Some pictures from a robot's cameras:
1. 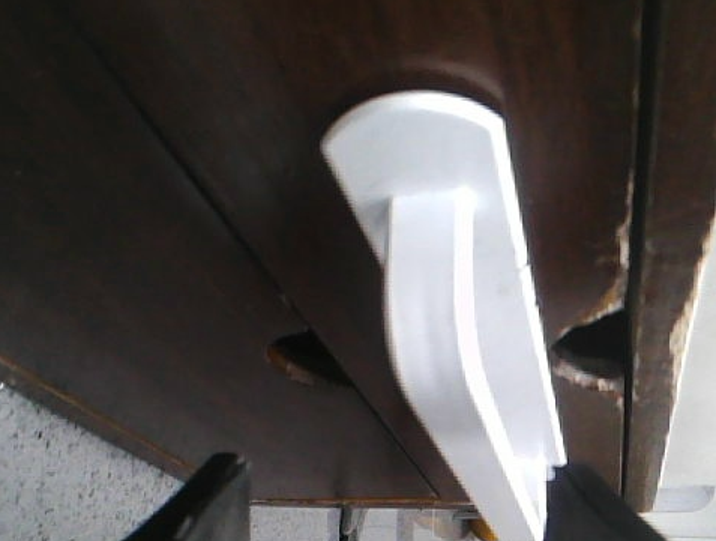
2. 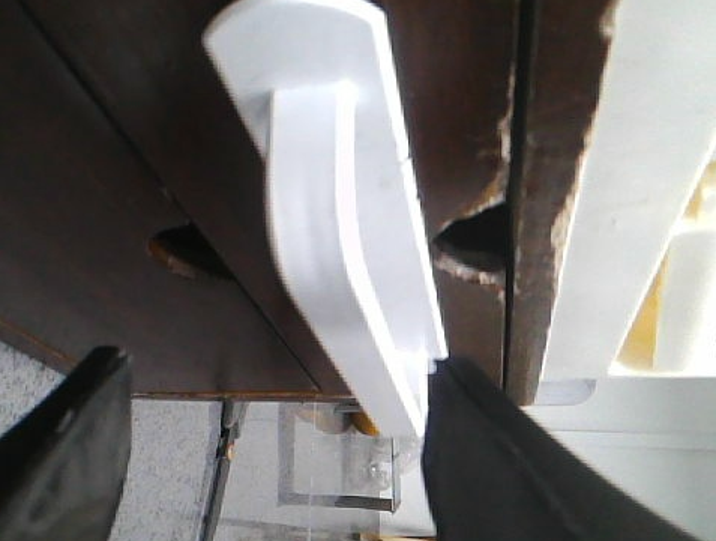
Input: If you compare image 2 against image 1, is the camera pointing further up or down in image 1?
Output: up
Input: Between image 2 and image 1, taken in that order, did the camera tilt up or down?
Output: up
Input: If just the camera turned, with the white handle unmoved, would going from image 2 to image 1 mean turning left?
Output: yes
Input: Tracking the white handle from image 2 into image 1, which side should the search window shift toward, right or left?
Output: right
